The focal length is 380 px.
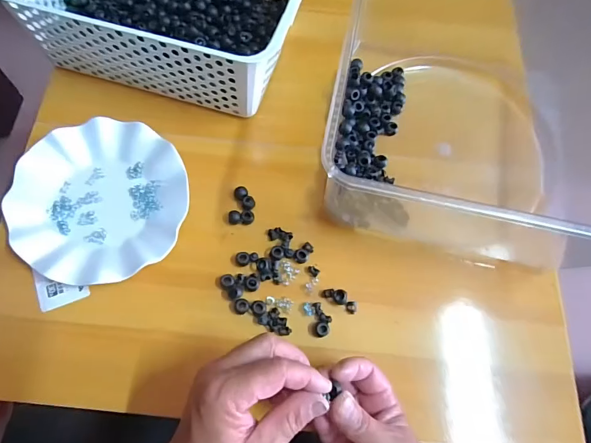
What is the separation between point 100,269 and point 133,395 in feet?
0.406

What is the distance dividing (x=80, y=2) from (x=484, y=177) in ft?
1.751

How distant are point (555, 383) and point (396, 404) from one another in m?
0.190

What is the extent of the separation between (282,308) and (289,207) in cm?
11.1

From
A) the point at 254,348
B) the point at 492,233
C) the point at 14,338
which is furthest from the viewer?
the point at 492,233

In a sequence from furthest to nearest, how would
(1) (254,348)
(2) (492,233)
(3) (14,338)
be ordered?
(2) (492,233) → (3) (14,338) → (1) (254,348)

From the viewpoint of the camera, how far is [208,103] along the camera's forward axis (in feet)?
1.457

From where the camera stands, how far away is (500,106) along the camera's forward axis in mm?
505

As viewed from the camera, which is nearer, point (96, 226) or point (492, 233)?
point (96, 226)

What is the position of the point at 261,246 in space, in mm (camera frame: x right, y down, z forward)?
(-38, 27, 406)

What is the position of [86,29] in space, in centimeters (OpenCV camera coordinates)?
(-21.0, -19.2, 36.6)

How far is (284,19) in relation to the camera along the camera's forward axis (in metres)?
0.367

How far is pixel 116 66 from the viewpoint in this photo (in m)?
0.413

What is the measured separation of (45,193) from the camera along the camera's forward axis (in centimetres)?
38.6

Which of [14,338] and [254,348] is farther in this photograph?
[14,338]

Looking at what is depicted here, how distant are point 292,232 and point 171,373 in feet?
0.610

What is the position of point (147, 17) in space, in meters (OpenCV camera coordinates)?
(-0.174, -0.238, 0.433)

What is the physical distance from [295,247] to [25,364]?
286 mm

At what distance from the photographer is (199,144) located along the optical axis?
0.441 m

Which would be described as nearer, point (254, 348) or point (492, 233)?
point (254, 348)

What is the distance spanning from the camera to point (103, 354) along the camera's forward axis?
0.353 metres

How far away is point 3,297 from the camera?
351mm

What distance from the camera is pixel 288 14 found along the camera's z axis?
372 millimetres
